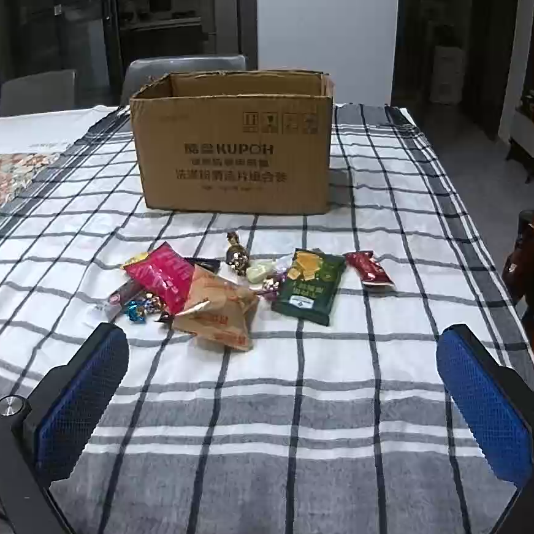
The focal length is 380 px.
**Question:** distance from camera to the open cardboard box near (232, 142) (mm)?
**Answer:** 411 millimetres

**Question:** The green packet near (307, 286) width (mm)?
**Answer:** 49 millimetres

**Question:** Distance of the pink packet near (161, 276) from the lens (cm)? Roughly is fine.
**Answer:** 32 centimetres

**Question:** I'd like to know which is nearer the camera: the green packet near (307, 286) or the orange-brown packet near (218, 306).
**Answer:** The orange-brown packet

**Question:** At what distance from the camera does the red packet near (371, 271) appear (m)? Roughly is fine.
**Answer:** 0.35 metres

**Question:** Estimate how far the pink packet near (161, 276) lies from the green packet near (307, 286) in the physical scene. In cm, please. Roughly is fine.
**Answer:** 13 centimetres

